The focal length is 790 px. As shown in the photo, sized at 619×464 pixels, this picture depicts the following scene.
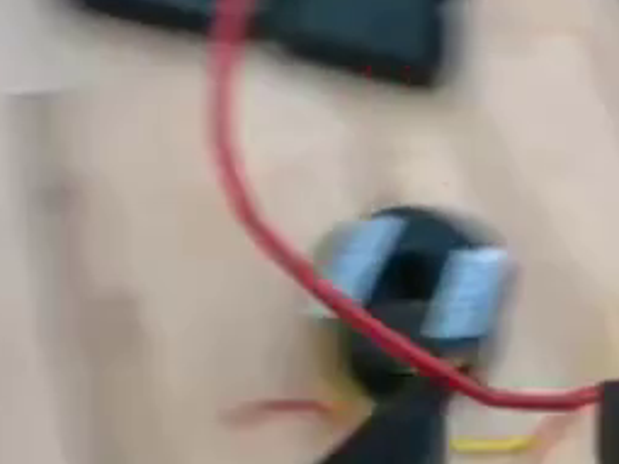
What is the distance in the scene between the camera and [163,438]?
0.276 meters

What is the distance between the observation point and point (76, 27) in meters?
0.378

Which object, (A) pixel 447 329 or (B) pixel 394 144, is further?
(B) pixel 394 144

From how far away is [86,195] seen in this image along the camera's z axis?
328mm

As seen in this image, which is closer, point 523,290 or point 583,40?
point 523,290

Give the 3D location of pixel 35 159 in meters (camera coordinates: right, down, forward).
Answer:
(-0.105, -0.028, 0.335)

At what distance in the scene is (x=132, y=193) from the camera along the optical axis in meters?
0.332

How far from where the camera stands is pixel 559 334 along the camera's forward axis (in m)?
0.320

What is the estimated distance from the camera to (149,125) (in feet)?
1.157

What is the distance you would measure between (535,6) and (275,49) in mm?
160

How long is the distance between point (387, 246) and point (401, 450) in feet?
0.692

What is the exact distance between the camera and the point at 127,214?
326 mm

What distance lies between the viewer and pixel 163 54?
0.377 m

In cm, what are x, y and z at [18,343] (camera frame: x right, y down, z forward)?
(-9.8, 3.9, 28.9)

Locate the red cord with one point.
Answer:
(226,154)

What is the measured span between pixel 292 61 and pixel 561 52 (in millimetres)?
153

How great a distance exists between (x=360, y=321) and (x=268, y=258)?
7.0cm

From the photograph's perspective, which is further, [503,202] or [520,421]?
[503,202]

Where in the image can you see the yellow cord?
(498, 443)
